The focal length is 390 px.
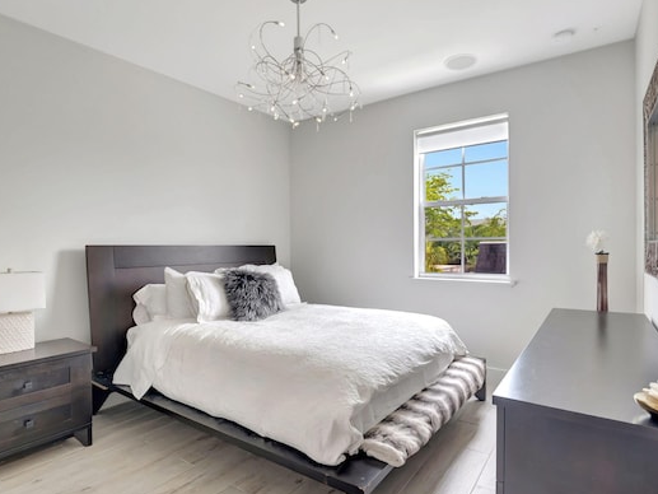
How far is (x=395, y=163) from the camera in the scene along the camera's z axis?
13.0 ft

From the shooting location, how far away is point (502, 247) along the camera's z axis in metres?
3.45

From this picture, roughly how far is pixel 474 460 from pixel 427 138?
9.23 ft

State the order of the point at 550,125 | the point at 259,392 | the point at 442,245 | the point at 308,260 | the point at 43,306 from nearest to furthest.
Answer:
the point at 259,392
the point at 43,306
the point at 550,125
the point at 442,245
the point at 308,260

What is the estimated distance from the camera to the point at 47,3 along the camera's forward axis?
249cm

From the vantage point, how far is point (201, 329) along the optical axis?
8.76 feet

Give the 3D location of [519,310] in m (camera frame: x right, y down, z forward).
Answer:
(1.63, 0.54, 3.26)

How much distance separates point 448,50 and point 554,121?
104 centimetres

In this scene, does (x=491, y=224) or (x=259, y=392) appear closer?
(x=259, y=392)

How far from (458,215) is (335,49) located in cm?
186

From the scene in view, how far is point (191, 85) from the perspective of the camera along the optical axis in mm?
3705

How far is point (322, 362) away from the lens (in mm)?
2004

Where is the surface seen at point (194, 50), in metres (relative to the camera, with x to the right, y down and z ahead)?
(-1.03, -1.51, 3.05)

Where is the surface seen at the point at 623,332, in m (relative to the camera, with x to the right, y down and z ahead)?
(1.41, 0.41, 1.81)

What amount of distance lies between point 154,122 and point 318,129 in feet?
5.88

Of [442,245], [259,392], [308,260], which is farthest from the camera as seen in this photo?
[308,260]

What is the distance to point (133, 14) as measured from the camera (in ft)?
8.49

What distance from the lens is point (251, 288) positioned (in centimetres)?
312

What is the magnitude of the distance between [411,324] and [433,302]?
3.57ft

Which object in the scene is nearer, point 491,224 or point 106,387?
point 106,387

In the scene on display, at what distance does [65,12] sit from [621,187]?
13.2 ft

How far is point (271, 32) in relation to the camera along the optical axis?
9.10ft

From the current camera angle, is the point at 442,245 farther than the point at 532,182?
Yes
